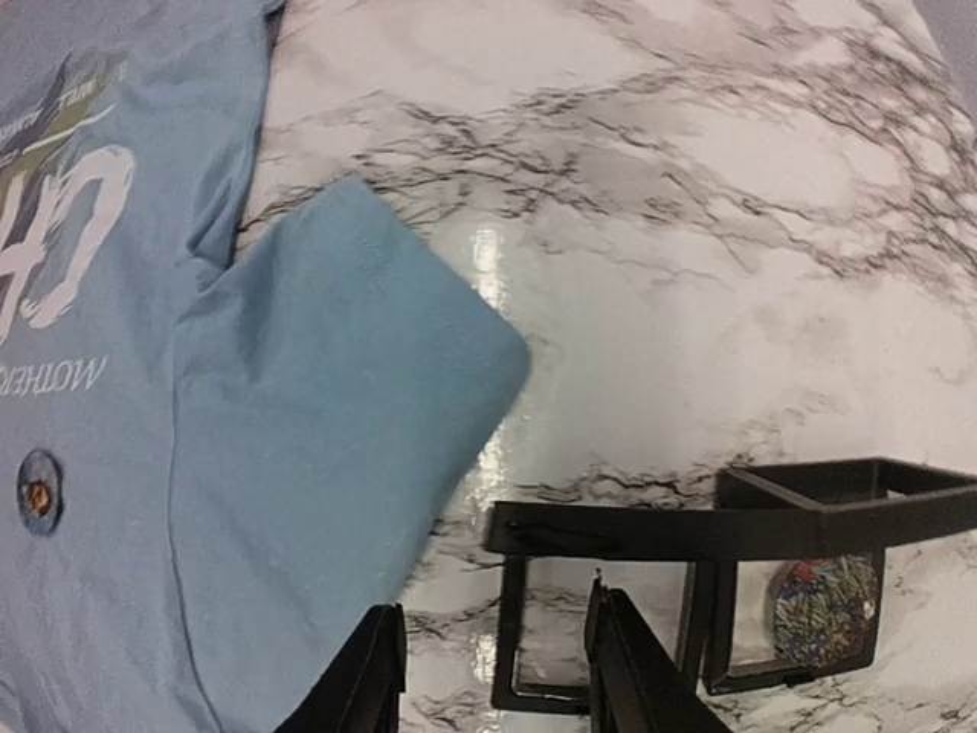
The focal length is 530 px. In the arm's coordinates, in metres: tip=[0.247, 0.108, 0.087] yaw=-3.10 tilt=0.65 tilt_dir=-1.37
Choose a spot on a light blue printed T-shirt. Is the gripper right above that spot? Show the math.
Light blue printed T-shirt: pixel (238, 443)
Going straight down, the gripper lands at: (506, 559)
Offset right in the image ~ -0.099 m
Offset up in the image ~ 0.039 m
Image right, in the arm's axes = (cos(yaw), sin(yaw)) = (cos(-3.10), sin(-3.10)) = (-0.999, -0.042)
Image up, in the arm's axes = (-sin(yaw), cos(yaw)) = (0.042, -0.999)
Move = offset right * image right + offset up * image up = -0.099 * (-0.999, -0.042) + 0.039 * (0.042, -0.999) = (0.101, -0.035) m
New position = tip + move = (0.247, 0.108) + (0.101, -0.035) = (0.348, 0.073) m
Length of the move = sqrt(0.101**2 + (-0.035)**2) = 0.107 m
Lined up (within 0.02 m)? 0.107 >= 0.02, so no
